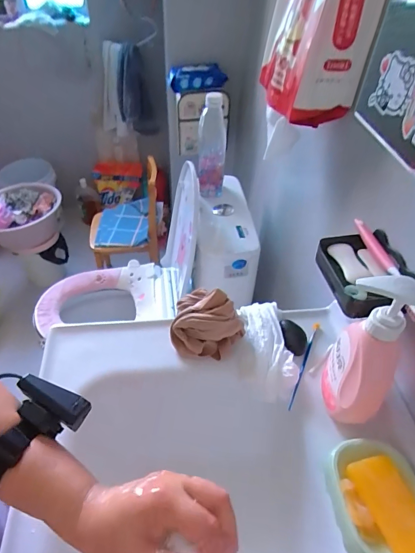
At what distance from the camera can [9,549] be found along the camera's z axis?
348 millimetres

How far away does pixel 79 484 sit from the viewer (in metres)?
0.28

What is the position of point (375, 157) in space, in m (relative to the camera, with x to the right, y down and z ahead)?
(0.394, -0.276, 0.941)

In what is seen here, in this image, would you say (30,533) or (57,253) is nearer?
(30,533)

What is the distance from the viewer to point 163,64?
157.4cm

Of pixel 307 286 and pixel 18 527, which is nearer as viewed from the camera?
pixel 18 527

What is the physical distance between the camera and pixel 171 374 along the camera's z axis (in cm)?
52.8

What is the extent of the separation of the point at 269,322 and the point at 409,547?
0.32 metres

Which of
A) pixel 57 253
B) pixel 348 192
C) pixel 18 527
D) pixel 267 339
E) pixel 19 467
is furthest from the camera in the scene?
pixel 57 253

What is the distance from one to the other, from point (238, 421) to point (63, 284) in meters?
1.03

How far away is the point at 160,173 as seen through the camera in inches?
83.32

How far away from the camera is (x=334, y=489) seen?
1.310 ft

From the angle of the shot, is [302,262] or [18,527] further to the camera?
[302,262]

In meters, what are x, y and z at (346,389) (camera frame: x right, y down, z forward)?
(0.168, 0.141, 0.446)

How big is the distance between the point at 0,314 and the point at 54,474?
162.7 centimetres

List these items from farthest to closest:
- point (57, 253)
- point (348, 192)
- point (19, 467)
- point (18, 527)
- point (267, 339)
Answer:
point (57, 253)
point (348, 192)
point (267, 339)
point (18, 527)
point (19, 467)

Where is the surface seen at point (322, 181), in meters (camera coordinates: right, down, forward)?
(0.327, -0.268, 1.124)

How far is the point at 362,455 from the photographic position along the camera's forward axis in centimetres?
42.3

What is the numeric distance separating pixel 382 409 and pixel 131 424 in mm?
345

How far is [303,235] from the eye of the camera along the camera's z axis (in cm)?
132.0

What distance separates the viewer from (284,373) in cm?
51.4

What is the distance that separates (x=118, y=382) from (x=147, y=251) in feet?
4.35

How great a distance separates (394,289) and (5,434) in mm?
386
